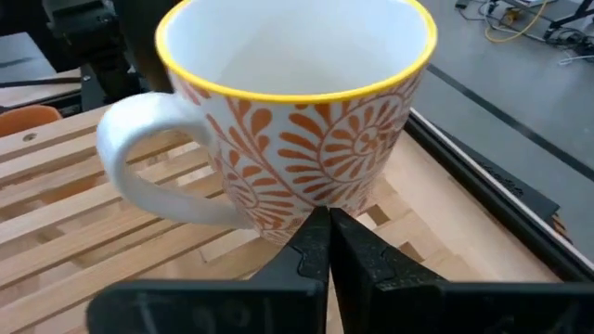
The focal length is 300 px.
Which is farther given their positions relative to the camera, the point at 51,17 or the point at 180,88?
the point at 51,17

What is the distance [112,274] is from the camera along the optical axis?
0.151 metres

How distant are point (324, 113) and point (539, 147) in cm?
198.0

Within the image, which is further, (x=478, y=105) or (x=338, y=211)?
(x=478, y=105)

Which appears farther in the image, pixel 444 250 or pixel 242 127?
pixel 444 250

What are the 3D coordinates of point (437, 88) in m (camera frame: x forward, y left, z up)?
(1.931, -0.882, 0.514)

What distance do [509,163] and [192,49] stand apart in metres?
1.799

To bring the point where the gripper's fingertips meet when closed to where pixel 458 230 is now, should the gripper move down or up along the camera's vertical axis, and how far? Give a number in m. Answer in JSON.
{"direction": "down", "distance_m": 0.054}

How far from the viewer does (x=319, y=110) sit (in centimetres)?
7.4

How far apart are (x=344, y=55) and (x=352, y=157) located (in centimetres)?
5.6

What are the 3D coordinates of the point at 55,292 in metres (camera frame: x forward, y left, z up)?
(0.146, 0.121, -0.061)

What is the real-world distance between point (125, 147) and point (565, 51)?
9.881 ft

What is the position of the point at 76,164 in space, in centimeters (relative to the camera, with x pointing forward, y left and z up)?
(19.8, 15.0, 0.2)

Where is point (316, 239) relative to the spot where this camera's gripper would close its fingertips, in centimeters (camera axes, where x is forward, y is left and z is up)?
(-3.1, 0.6, 0.0)

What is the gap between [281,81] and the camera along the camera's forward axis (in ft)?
0.453

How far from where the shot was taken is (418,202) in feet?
1.219

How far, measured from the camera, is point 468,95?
1.884 meters

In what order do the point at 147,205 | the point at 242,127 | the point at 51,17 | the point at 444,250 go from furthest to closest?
the point at 51,17 > the point at 444,250 > the point at 147,205 > the point at 242,127

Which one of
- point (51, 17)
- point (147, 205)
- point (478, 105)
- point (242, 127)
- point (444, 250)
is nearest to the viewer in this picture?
point (242, 127)

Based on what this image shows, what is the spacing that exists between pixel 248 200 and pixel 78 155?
0.527 feet

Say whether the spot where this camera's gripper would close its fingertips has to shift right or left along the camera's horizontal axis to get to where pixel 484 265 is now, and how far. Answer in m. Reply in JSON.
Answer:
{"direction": "right", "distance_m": 0.186}

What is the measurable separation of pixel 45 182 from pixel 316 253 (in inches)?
8.04

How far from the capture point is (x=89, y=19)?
388 millimetres

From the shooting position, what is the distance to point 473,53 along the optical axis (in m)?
2.194

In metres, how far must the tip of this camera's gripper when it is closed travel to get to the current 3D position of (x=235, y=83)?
0.069

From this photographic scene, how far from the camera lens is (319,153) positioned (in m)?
0.088

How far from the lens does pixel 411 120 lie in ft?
1.452
